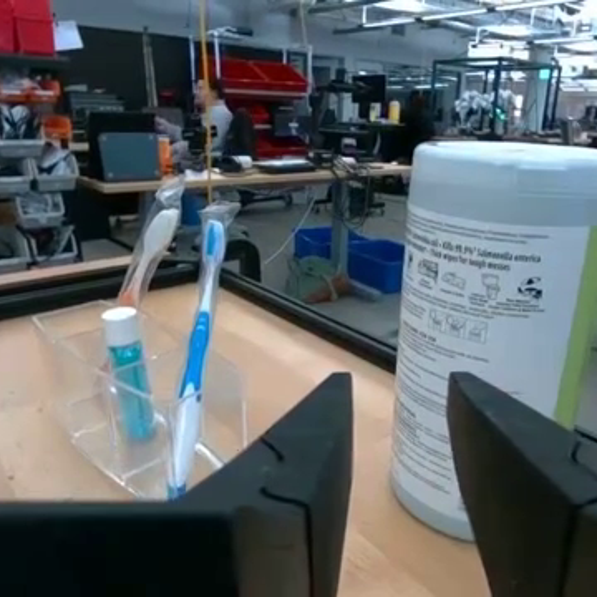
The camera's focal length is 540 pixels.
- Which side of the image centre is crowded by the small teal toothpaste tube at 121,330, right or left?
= left
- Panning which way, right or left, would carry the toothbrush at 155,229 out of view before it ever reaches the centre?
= right
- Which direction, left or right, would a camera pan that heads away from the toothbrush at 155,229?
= right
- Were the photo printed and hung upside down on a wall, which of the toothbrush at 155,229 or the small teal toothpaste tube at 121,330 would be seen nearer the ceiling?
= the small teal toothpaste tube
